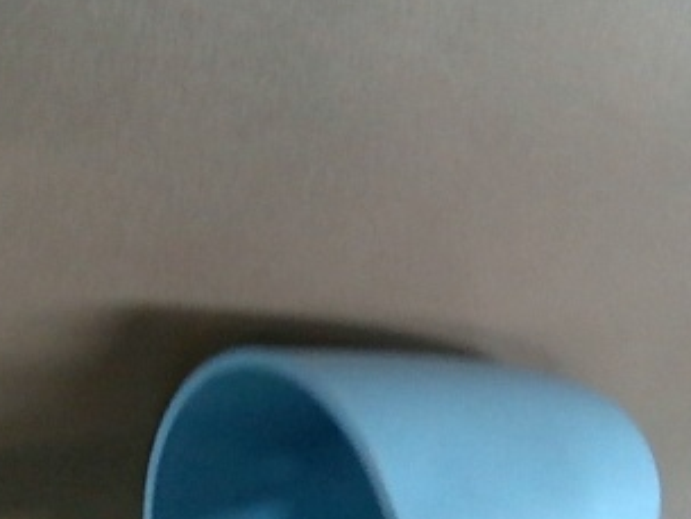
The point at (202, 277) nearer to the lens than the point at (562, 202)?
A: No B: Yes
B

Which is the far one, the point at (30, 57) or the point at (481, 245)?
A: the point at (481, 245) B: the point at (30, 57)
A

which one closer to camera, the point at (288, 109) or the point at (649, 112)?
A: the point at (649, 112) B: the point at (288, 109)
B

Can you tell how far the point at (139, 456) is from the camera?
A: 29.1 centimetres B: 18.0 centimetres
B

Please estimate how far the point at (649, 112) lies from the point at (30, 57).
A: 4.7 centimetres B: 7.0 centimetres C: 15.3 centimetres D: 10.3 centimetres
C

